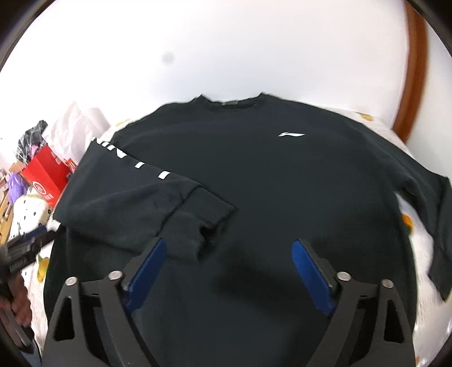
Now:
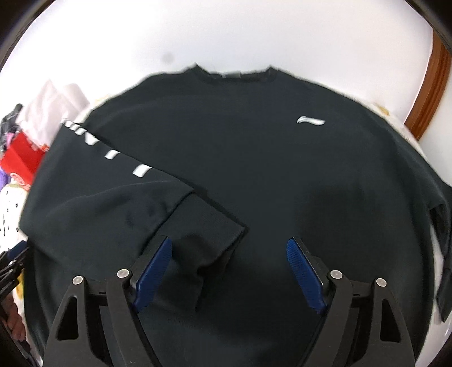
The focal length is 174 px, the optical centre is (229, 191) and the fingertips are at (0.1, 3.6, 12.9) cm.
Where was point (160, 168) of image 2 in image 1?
[176, 173]
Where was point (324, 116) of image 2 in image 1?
[306, 127]
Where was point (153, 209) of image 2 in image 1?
[171, 197]
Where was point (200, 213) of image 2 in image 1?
[205, 199]
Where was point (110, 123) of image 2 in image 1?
[134, 142]
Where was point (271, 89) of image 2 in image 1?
[261, 111]
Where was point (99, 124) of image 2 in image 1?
[125, 143]
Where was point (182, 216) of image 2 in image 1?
[191, 202]
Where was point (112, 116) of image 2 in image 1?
[136, 137]
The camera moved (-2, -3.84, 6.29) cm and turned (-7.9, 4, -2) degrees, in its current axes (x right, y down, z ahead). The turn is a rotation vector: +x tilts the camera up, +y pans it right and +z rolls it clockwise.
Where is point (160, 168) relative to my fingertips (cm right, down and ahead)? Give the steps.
In image 1: (176, 173)
Lens distortion: small
With the camera's turn undone = (176, 173) rotated by (7.9, -4, 2) degrees = (162, 145)
Shift in y = 145 - 168 = -23 px
Pixels from centre = 145 - 191 = -46 px
Depth = (focal length * move down - pixels from centre * move ahead) / shift = (174 * (-3.84) - (-46) * 6.29) / (-23) = (-668.16 - (-289.34)) / (-23) = -378.82 / (-23) = 16.5 cm
Right of the camera: about -7.0 cm
Down from the camera: about -2.3 cm
Offset = (right, down, depth) - fingertips = (-7.0, -2.3, 16.5) - (0.1, 3.6, 12.9) = (-7.1, -5.9, 3.6) cm
Is that point where the fingertips would close? no
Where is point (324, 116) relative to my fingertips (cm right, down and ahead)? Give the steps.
In image 1: (306, 127)
Lens distortion: too large to triangulate
Depth: about 22.2 cm
Right of the camera: about 14.7 cm
Down from the camera: about -11.6 cm
Offset = (right, down, depth) - fingertips = (14.7, -11.6, 22.2) - (0.1, 3.6, 12.9) = (14.6, -15.2, 9.3) cm
Is that point where the fingertips would close? no
